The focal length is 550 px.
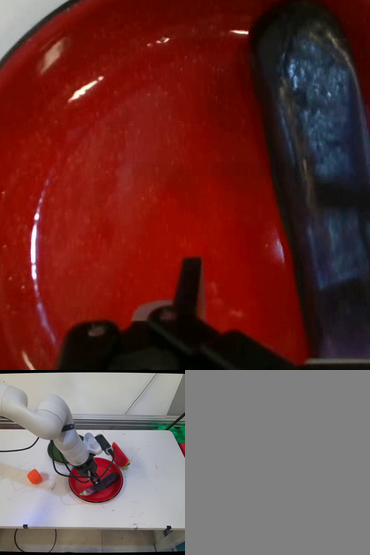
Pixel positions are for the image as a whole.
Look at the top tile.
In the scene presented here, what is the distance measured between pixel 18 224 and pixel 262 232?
0.108 meters

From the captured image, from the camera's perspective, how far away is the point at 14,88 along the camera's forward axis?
0.758 feet

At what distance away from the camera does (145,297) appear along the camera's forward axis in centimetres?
24.6

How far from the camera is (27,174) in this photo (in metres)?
0.250

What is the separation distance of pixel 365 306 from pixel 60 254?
134mm

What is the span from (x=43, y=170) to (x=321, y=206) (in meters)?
0.124

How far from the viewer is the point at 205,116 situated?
25.0 cm

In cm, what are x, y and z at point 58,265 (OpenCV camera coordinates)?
(-5.6, 3.6, 25.1)

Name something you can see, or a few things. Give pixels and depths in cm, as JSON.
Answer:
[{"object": "red plate", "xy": [112, 186], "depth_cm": 25.2}, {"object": "dark purple eggplant", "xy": [322, 157], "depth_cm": 22.3}]

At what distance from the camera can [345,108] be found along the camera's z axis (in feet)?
0.731

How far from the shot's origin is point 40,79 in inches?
9.33

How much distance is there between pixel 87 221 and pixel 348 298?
0.118m

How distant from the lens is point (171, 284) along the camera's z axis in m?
0.245

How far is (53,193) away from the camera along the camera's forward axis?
0.253 meters

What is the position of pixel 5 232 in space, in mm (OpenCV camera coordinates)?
(-78, 21, 248)
